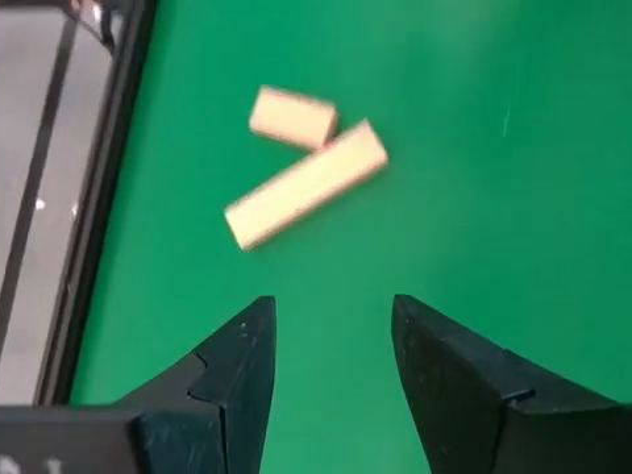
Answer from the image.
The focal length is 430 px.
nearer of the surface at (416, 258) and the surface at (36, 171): surface at (416, 258)
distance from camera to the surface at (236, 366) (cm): 7
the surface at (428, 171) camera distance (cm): 29
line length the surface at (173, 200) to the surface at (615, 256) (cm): 30
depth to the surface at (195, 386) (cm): 6
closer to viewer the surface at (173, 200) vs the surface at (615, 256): surface at (615, 256)
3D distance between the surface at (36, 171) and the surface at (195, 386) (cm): 172
